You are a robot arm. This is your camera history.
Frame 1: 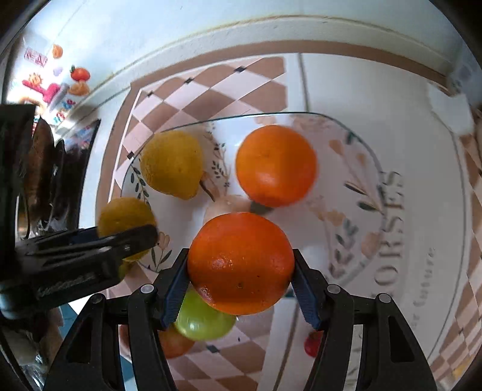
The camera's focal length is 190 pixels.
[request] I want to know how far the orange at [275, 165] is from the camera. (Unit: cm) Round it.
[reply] 12
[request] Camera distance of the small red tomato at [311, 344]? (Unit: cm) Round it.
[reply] 12
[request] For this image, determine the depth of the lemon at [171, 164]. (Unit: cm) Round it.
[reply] 14
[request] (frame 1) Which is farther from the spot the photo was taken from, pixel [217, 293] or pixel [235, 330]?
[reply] pixel [235, 330]
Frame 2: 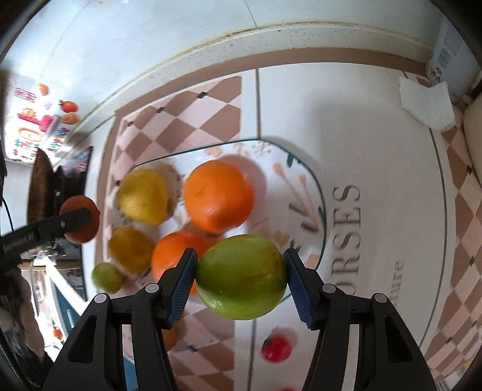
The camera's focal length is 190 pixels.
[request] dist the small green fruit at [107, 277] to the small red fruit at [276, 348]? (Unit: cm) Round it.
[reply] 25
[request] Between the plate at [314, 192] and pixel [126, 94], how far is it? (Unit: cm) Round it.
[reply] 39
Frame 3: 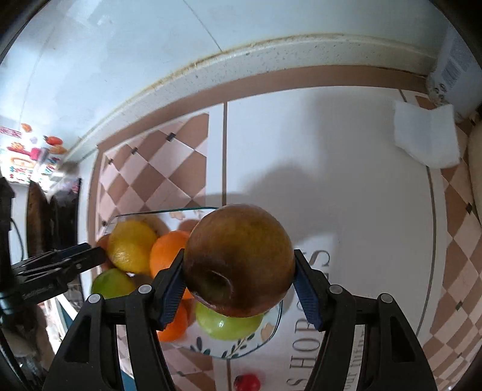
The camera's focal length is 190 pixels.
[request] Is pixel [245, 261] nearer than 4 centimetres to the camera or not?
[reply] No.
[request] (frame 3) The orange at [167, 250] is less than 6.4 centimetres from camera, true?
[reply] No.
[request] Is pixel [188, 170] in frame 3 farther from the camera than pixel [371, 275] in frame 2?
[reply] Yes.
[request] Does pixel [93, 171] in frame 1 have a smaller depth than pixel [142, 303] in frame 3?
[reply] No.
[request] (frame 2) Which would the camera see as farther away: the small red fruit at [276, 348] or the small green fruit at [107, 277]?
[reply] small green fruit
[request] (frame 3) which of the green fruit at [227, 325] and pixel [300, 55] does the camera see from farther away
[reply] pixel [300, 55]
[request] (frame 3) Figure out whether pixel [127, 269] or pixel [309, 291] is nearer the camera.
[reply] pixel [309, 291]
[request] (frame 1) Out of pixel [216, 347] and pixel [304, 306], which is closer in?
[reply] pixel [304, 306]
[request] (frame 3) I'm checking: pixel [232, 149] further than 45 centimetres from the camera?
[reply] No.
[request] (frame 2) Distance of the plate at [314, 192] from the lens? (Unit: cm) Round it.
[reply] 15
